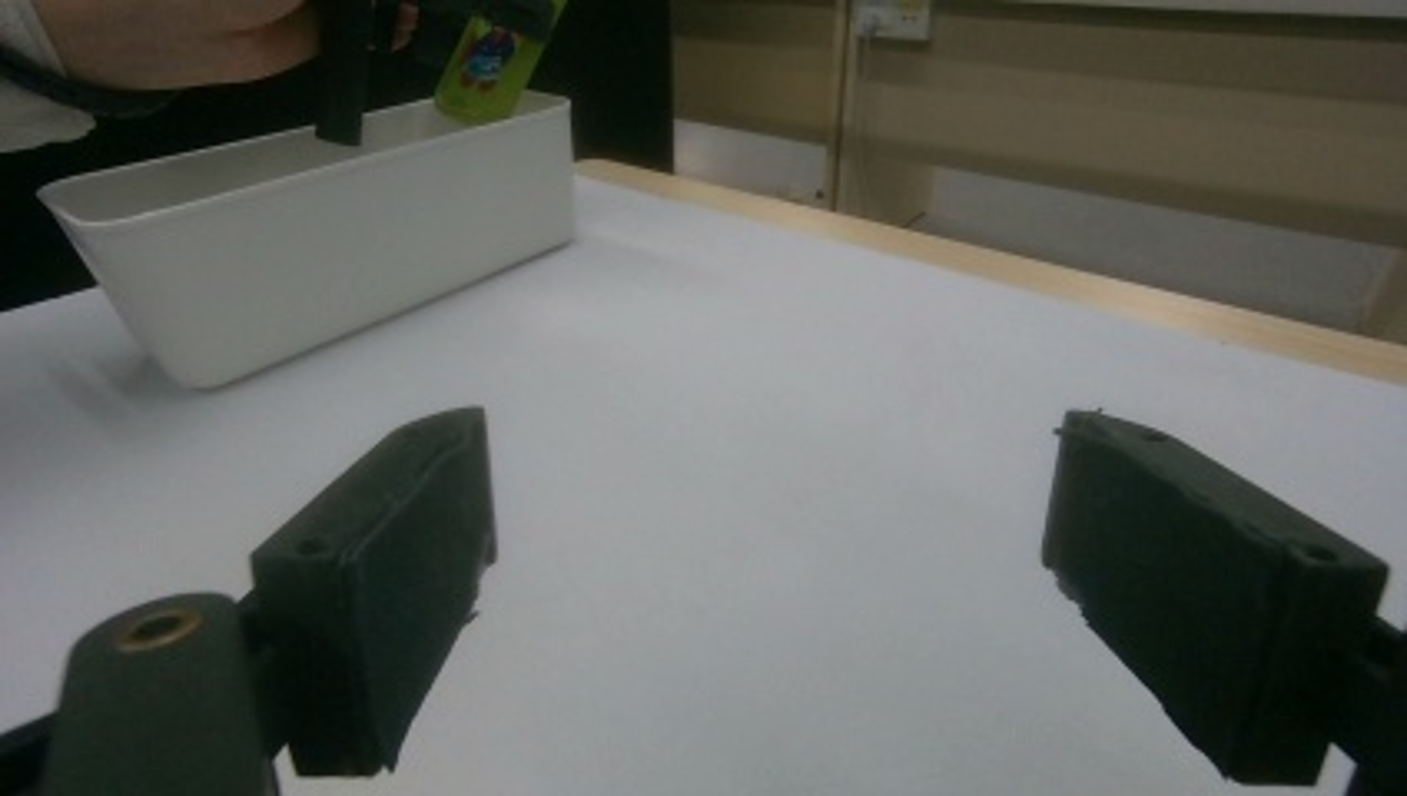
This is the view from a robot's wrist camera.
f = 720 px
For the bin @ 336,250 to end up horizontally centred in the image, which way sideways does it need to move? Right
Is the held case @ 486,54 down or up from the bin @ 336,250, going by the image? Up
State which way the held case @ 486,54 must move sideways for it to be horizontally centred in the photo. Right
